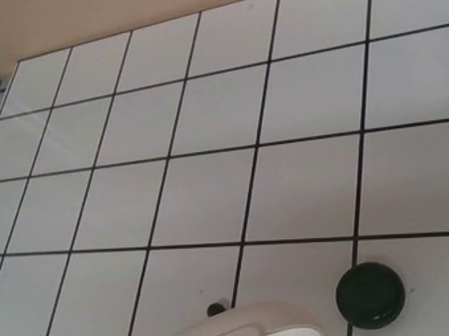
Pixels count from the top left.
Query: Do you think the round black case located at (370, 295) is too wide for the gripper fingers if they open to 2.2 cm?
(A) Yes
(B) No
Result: A
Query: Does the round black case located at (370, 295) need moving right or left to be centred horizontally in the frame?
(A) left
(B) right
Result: A
